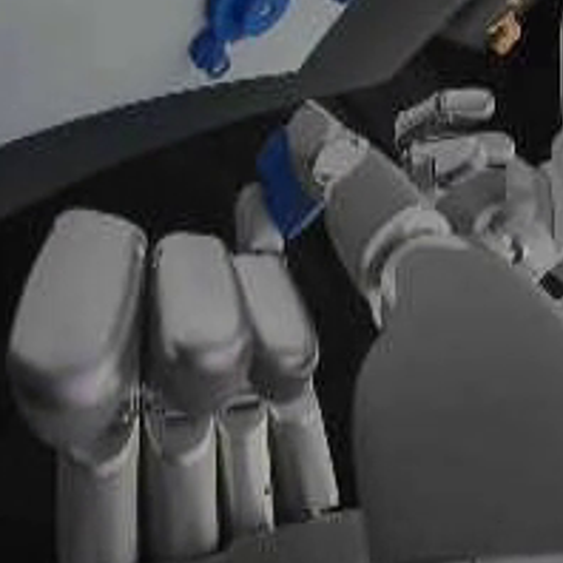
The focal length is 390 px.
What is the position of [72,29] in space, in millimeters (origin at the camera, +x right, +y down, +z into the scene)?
(-95, -88, 144)

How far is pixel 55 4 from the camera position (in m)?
0.126

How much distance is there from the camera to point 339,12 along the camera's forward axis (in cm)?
31.6

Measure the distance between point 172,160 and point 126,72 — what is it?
0.589 m

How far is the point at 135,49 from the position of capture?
0.187 meters

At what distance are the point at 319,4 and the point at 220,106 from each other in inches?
4.43

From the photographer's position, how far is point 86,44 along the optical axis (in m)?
0.158

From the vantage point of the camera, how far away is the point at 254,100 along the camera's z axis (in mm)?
373

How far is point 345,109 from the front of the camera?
1.308 m

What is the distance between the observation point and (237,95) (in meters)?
0.334

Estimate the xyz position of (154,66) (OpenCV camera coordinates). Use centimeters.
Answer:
(-7.8, -10.2, 21.1)

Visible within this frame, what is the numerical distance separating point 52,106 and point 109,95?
0.037 metres

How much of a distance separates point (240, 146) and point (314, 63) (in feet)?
1.787

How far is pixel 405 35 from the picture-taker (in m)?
0.521

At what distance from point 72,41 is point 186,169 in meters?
0.647

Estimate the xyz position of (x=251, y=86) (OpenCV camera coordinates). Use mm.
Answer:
(-30, -145, 341)

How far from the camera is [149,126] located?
27.0 centimetres
